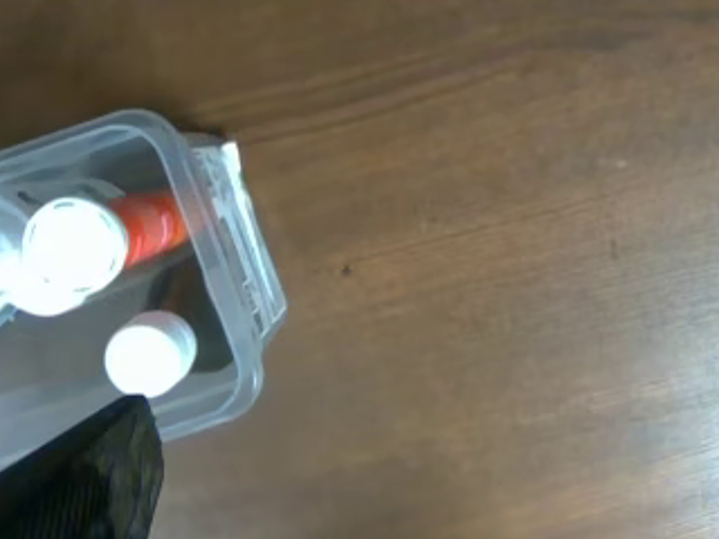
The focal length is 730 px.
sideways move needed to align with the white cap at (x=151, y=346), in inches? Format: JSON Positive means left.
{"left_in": 4.5}
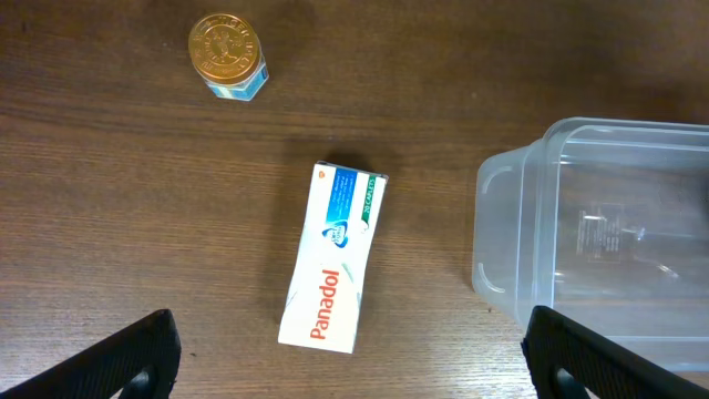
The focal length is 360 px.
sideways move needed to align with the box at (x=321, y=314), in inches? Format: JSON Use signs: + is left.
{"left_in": 0.9}
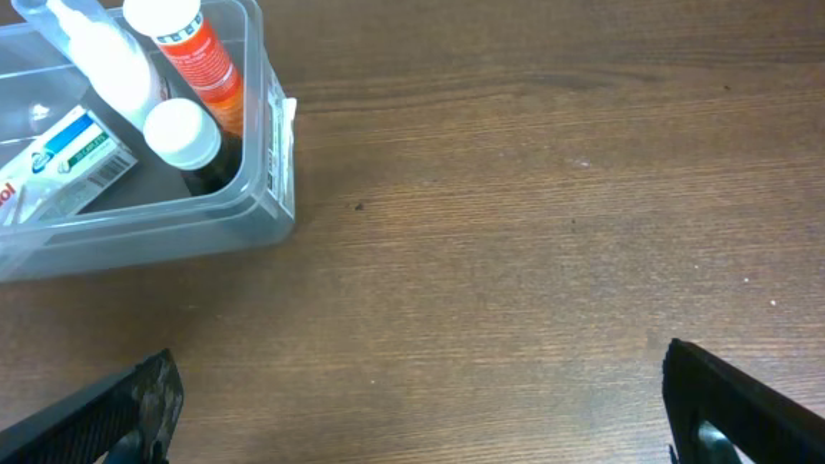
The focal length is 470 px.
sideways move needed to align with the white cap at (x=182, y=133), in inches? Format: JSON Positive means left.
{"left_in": 4.1}
